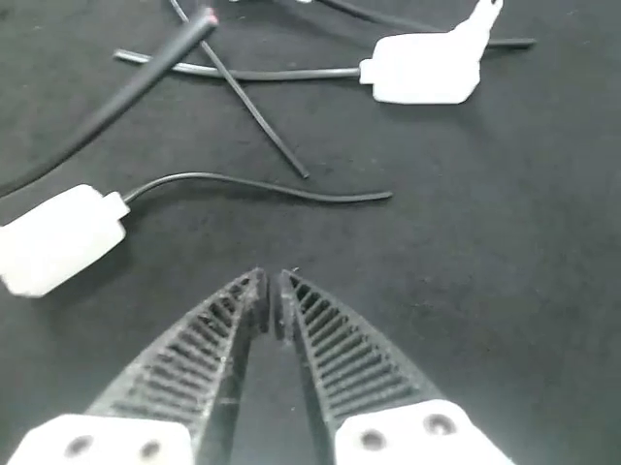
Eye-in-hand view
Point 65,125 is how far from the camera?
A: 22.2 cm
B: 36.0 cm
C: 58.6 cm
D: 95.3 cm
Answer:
A: 22.2 cm
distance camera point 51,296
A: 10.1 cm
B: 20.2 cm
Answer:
B: 20.2 cm
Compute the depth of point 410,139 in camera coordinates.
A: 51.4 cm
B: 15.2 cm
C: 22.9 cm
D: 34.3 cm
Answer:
C: 22.9 cm
